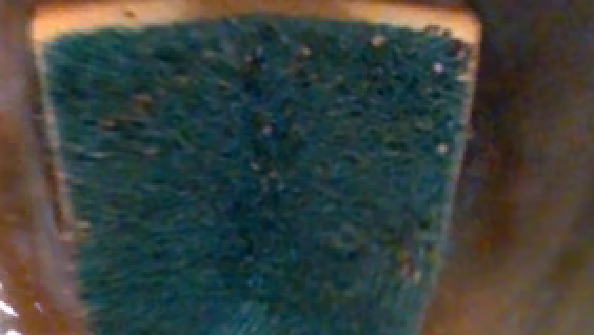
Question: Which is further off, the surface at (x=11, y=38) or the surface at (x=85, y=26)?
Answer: the surface at (x=11, y=38)

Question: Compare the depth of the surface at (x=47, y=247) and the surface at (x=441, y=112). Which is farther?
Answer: the surface at (x=47, y=247)

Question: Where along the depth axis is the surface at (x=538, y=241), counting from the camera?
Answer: 11 cm

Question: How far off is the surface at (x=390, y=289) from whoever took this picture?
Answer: 8 cm

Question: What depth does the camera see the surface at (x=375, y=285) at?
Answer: 8 cm

